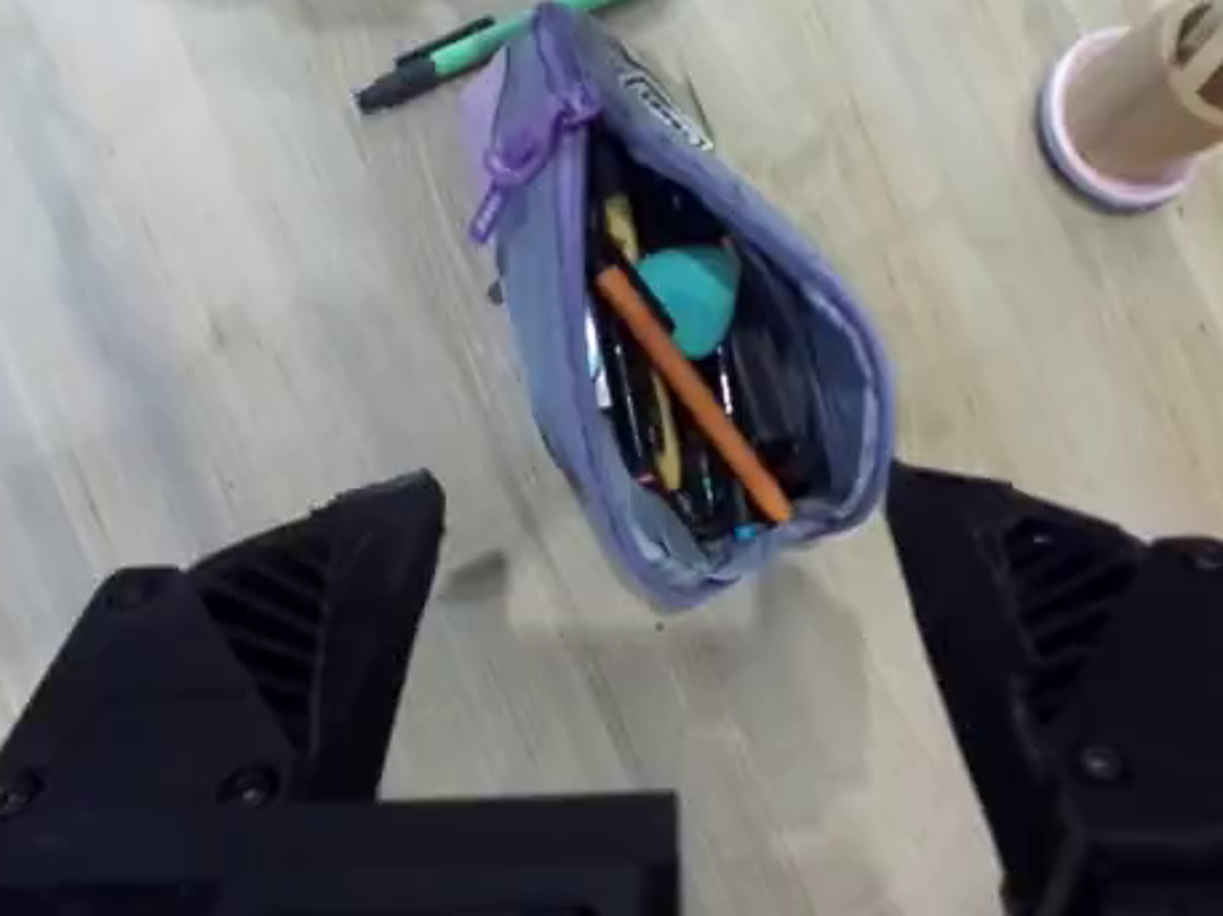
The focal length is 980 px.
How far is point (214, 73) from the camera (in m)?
0.378
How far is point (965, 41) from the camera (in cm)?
43.6
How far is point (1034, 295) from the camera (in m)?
0.428
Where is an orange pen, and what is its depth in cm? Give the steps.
Position in the image: (692, 393)
Edge pixels: (603, 271), (785, 518)
Apparent size = sqrt((785 - 603)^2 + (518 - 271)^2) = 307 px
True size: about 11.1 cm
Depth = focal length * true size / apparent size = 980 * 11.1 / 307 = 35.4 cm
